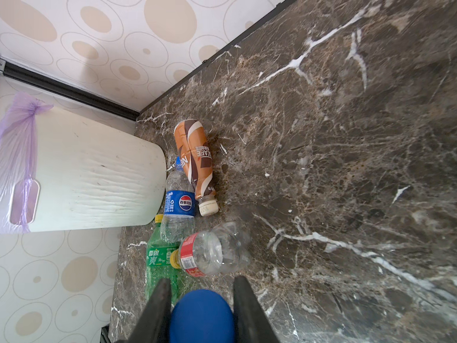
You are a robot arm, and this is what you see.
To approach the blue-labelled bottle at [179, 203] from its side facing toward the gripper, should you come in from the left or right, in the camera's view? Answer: Right.
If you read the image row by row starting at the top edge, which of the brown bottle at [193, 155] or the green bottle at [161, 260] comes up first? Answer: The brown bottle.
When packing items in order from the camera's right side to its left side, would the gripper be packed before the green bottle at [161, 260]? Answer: Yes.
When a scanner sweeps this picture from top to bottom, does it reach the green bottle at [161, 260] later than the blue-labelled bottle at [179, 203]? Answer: Yes.
